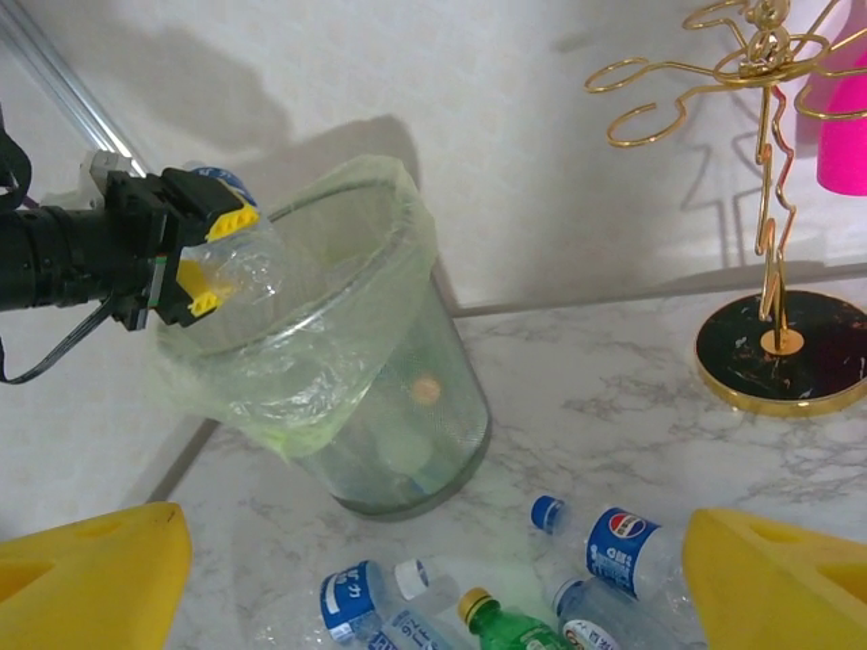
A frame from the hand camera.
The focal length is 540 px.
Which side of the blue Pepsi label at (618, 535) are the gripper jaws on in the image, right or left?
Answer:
left
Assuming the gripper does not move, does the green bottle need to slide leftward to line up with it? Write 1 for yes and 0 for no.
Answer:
1
